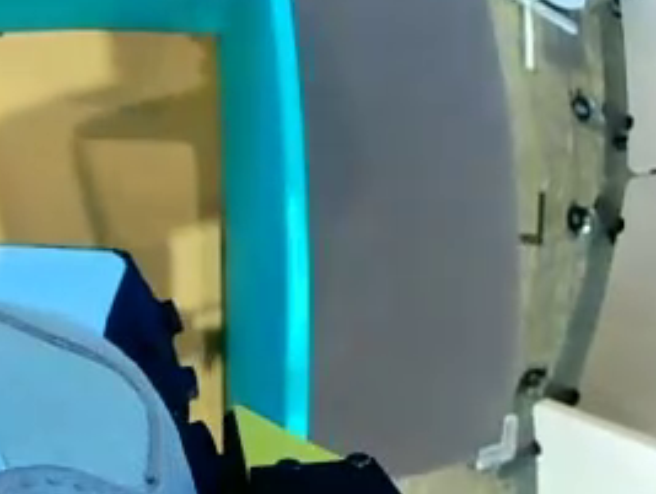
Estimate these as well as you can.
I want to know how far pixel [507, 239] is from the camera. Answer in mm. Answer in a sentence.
Its depth is about 408 millimeters.
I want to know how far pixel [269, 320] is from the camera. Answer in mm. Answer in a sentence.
Its depth is about 226 millimeters.
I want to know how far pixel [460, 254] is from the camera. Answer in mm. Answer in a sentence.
Its depth is about 391 millimeters.
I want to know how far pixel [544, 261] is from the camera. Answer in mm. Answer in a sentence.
Its depth is about 1403 millimeters.
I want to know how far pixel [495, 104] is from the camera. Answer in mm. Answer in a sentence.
Its depth is about 405 millimeters.
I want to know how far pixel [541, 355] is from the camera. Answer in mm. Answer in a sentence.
Its depth is about 1408 millimeters.
